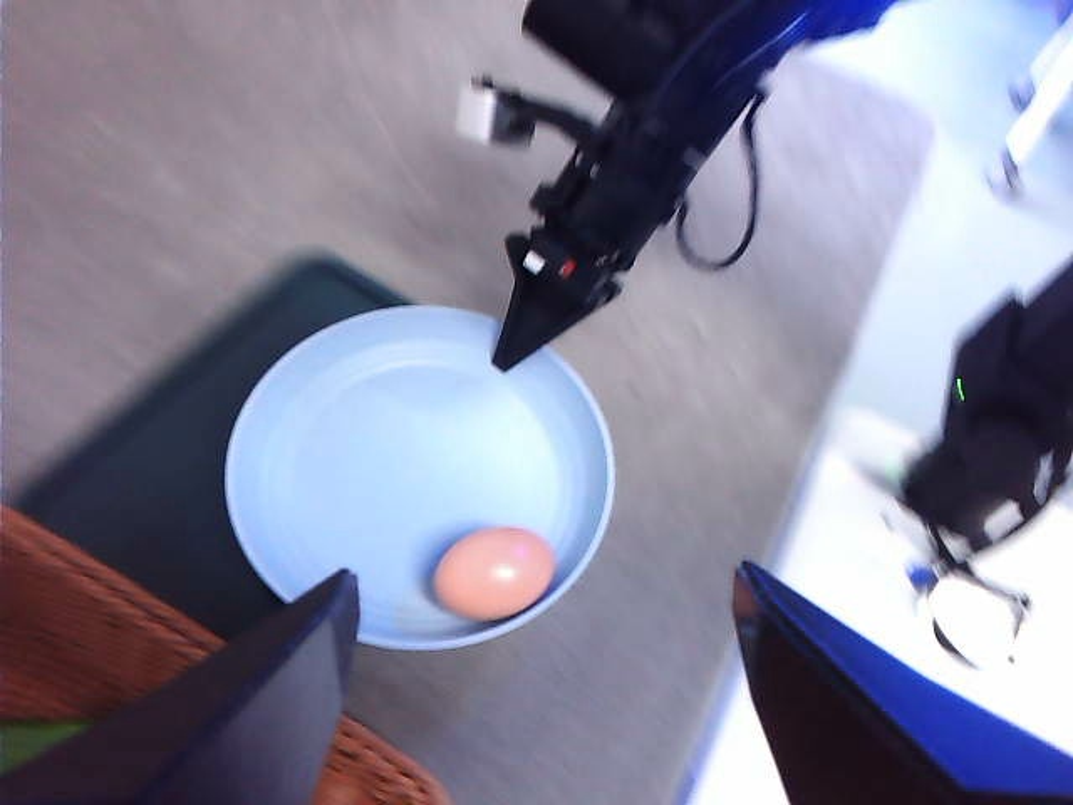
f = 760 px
Jaw opening for the pinkish-brown egg in m? A rough figure will do. Format: JSON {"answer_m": 0.06}
Of the wicker basket and the light-blue plate, which has the smaller depth? Format: JSON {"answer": "wicker basket"}
For the log: distance between the black tray at (151,436) and the wicker basket at (67,621) in m? A rough figure will do. Format: JSON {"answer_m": 0.13}
For this photo, is the black tray or the pinkish-brown egg closer to the camera? Format: JSON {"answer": "pinkish-brown egg"}
